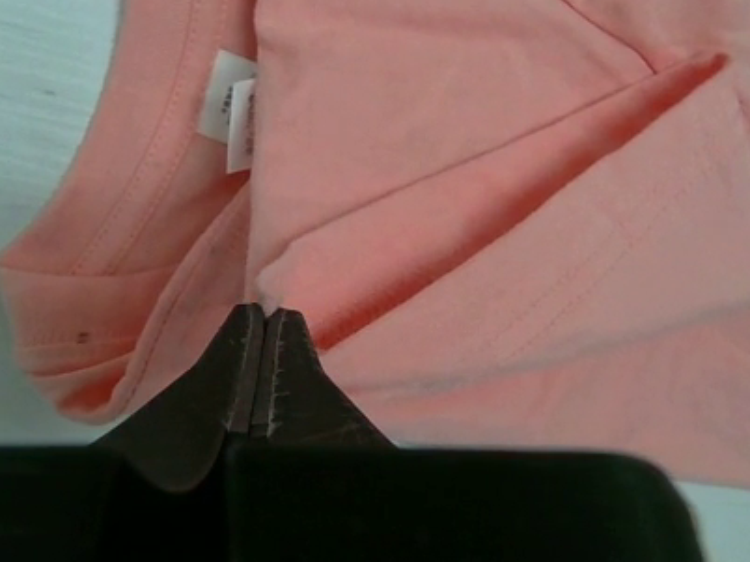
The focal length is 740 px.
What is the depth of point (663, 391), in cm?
30.0
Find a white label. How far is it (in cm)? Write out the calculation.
Position in the image: (232, 68)
Edge pixels: (207, 136), (239, 57)
Size in the image = √((239 - 207)² + (136 - 57)²) = 85 px
True size ≈ 2.5 cm
Depth = focal length · true size / size in the image = 740 · 2.5 / 85 = 21.8 cm
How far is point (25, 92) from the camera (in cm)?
19.9
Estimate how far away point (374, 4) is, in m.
0.223
